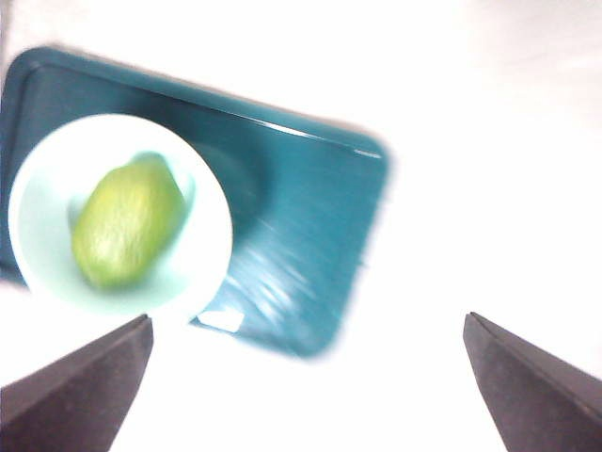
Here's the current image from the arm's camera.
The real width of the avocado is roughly 4.9 cm.
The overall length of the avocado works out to 7.9 cm.
